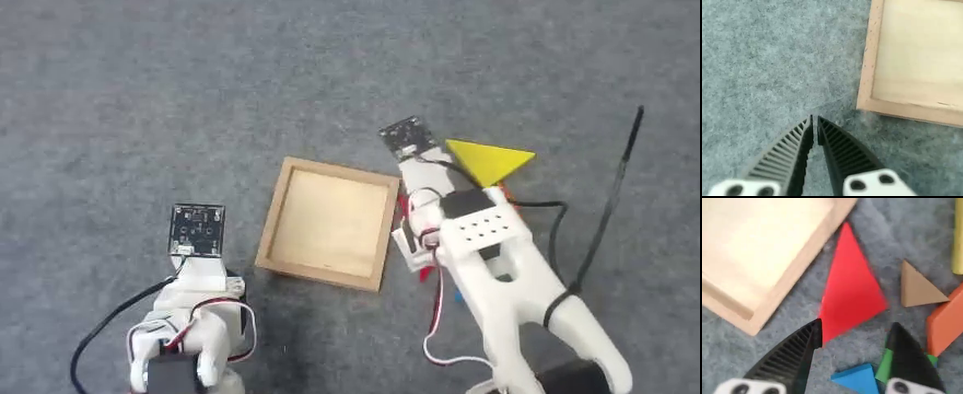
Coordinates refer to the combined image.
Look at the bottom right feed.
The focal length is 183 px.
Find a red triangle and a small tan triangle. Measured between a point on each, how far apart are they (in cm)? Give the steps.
Red triangle: at (851, 284), depth ≈ 13.3 cm
Small tan triangle: at (918, 288), depth ≈ 13.3 cm
Difference in the image plane ≈ 4.8 cm
Depth difference = 13.3 - 13.3 = 0.0 cm
Distance = sqrt(difference in the image plane^2 + depth difference^2) = sqrt(4.8^2 + 0.0^2) = 4.8 cm
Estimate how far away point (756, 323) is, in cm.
13.5
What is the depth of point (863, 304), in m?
0.136
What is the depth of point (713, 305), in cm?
13.2
